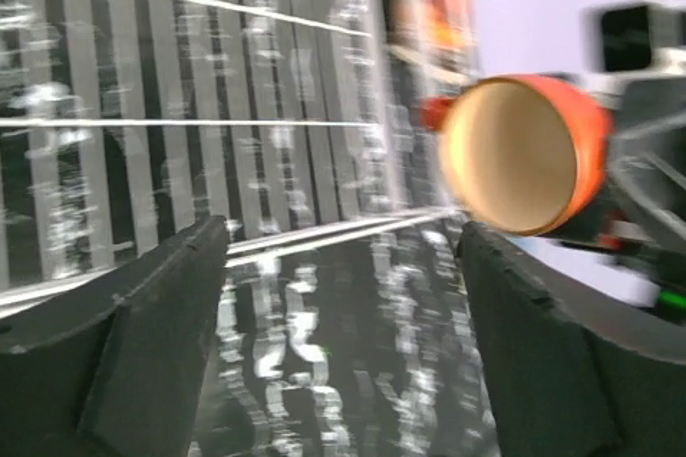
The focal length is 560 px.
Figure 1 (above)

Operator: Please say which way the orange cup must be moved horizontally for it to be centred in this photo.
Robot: left
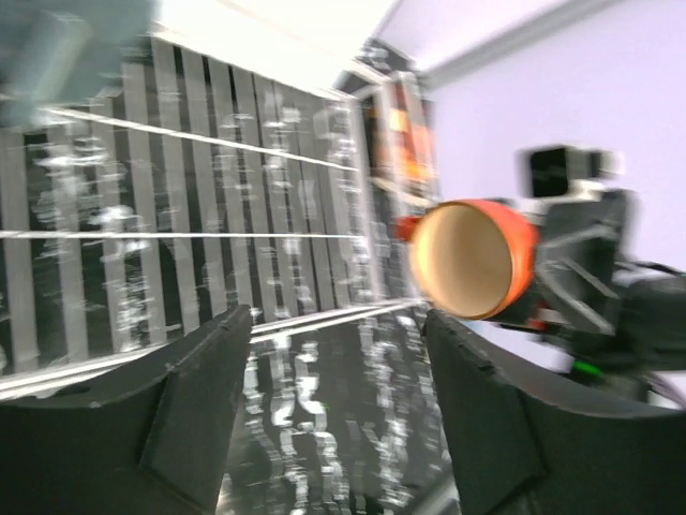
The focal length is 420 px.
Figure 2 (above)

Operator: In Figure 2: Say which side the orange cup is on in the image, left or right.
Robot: right
